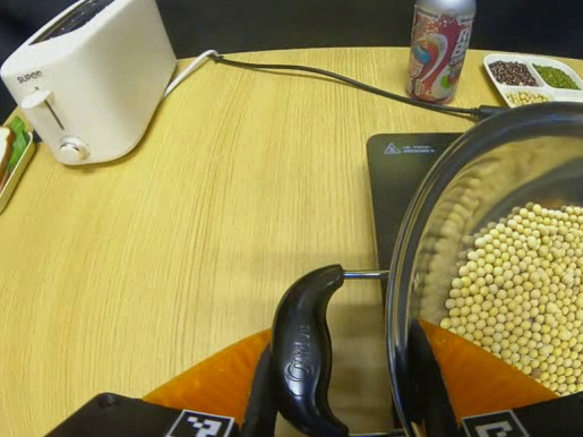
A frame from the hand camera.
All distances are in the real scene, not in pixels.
1. How far is point (500, 330) located from point (152, 236)?
roughly 28.5 centimeters
2. Which is further off, point (152, 236) or point (500, 330)?
point (152, 236)
3. How much distance separates the camera from point (190, 71)?
roughly 46.8 centimeters
4. Report the depth value at point (302, 359).
roughly 10.9 centimeters
5. What's the 3D distance point (302, 359) to point (190, 71)?
roughly 48.2 centimeters
6. Please report the distance between the lens and point (146, 333).
roughly 26.2 centimeters
